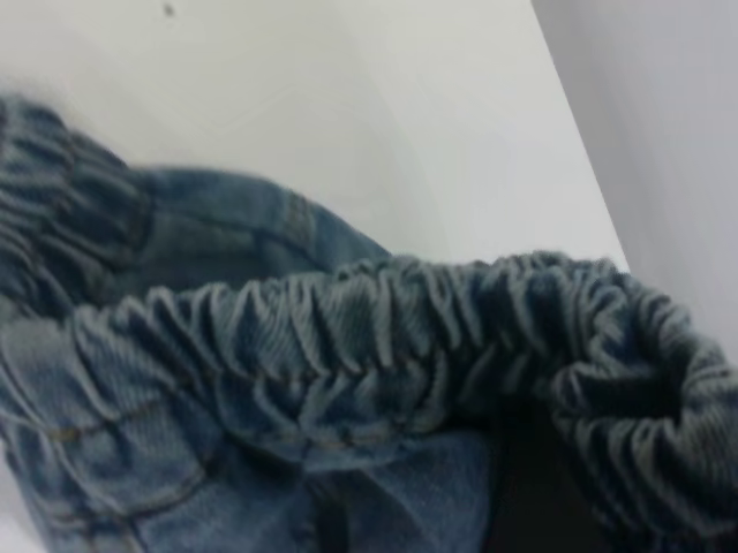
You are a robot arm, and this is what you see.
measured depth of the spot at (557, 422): 11 cm.
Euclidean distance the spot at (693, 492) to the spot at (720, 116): 35 cm.
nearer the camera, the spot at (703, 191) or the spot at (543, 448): The spot at (543, 448).
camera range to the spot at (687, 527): 11 cm.
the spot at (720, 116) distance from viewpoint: 39 cm.
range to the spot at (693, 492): 10 cm.
